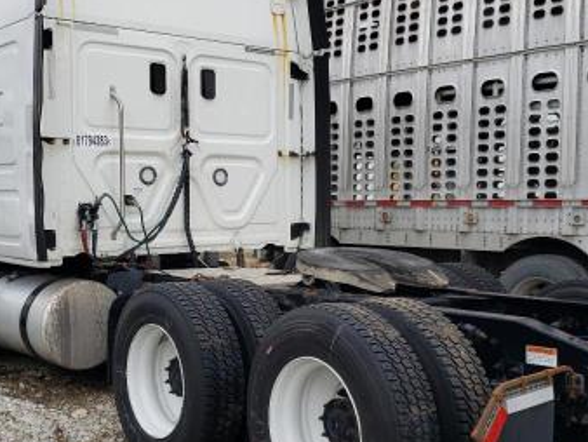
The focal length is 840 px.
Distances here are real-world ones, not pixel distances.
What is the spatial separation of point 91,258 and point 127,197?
0.53 meters

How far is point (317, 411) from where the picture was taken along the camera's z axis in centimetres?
388

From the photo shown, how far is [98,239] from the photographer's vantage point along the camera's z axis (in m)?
6.17

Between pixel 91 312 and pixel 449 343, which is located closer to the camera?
pixel 449 343

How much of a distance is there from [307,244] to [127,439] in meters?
2.86

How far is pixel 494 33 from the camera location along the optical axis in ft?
25.3

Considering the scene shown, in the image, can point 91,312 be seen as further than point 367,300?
Yes

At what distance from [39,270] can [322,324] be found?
12.6 feet

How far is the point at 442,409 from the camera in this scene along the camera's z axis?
329 cm

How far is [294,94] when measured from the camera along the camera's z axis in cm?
712

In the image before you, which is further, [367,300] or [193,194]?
[193,194]

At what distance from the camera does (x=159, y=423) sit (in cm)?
475

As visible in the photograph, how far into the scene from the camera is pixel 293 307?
16.2 feet

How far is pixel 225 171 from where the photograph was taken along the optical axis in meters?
6.75

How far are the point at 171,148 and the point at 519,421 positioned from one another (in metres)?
4.05

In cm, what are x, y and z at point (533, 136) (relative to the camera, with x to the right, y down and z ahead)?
(213, -75, 739)

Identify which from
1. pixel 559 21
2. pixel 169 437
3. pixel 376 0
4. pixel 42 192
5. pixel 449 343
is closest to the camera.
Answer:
pixel 449 343

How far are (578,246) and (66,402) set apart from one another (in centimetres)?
434

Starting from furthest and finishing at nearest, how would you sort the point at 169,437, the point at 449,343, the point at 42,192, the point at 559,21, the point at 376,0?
the point at 376,0
the point at 559,21
the point at 42,192
the point at 169,437
the point at 449,343

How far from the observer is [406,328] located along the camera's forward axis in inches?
140

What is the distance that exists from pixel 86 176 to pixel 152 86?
0.86 metres

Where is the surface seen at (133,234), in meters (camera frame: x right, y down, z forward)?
(-1.20, 0.10, 6.30)

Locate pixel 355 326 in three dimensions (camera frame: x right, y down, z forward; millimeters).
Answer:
(259, 442, 3491)
